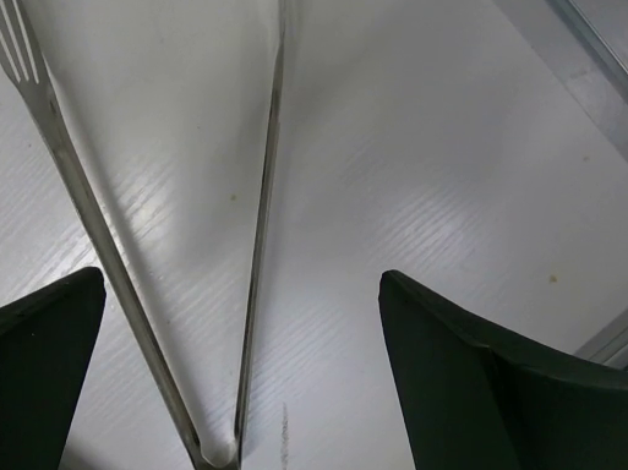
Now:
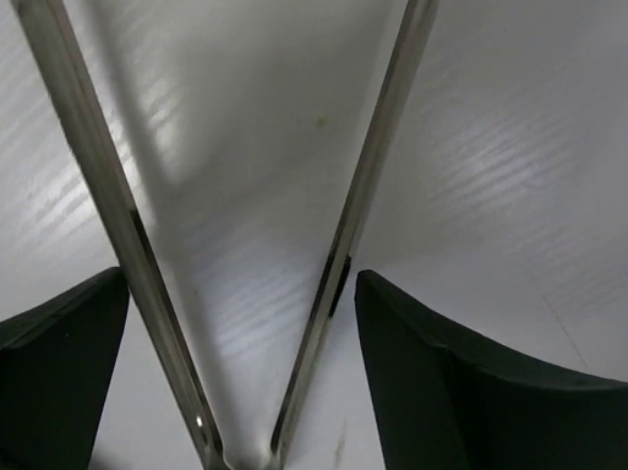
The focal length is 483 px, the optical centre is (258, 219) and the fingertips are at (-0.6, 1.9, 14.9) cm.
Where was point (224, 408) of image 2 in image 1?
[197, 409]
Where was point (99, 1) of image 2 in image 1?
[94, 144]
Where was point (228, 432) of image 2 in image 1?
[202, 430]
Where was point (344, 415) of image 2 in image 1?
[282, 400]
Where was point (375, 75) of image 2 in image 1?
[259, 163]
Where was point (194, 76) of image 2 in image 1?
[153, 181]
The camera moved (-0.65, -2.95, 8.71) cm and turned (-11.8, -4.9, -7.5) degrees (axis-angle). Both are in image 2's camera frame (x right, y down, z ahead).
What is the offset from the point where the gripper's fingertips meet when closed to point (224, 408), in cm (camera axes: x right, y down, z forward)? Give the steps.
Match in image 1: (197, 409)
Lens distortion: small
Corrected for the turn = (197, 409) rotated by (11.8, 4.9, 7.5) degrees = (224, 294)
Parallax in y = 294 - 408 = -114 px
Pixels from centre = 294 - 219 = 75 px
Depth = (focal length · move down - pixels from centre · move ahead) / parallax = (483 · (-2.95) - 75 · 8.71) / (-114) = (-1424.85 - 653.25) / (-114) = -2078.1 / (-114) = 18.2 cm
Right of the camera = (x - centre x) · depth / focal length = (224 - 258) · 18.2 / 483 = -1.3 cm
Down from the camera = (y - centre y) · depth / focal length = (408 - 219) · 18.2 / 483 = 7.1 cm
Offset = (right, down, depth) - fingertips = (-1.3, 7.1, 18.2) - (-0.6, 1.9, 14.9) = (-0.7, 5.2, 3.3) cm
If I closed now, would that point be between the fingertips? no
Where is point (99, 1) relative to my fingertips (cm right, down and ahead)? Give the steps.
Match in image 1: (94, 144)
Lens distortion: small
Corrected for the turn = (94, 144) rotated by (11.8, 4.9, 7.5) degrees = (149, 21)
Parallax in x = 149 - 99 = 50 px
Pixels from centre = 149 - 258 = -109 px
Depth = (focal length · move right - pixels from centre · move ahead) / parallax = (483 · (-0.65) - (-109) · 8.71) / 50 = (-313.95 - (-949.39)) / 50 = 635.44 / 50 = 12.7 cm
Right of the camera = (x - centre x) · depth / focal length = (99 - 258) · 12.7 / 483 = -4.2 cm
Down from the camera = (y - centre y) · depth / focal length = (1 - 219) · 12.7 / 483 = -5.7 cm
Offset = (right, down, depth) - fingertips = (-4.2, -5.7, 12.7) - (-0.6, 1.9, 14.9) = (-3.6, -7.6, -2.2) cm
If I closed now, would that point be between the fingertips? no
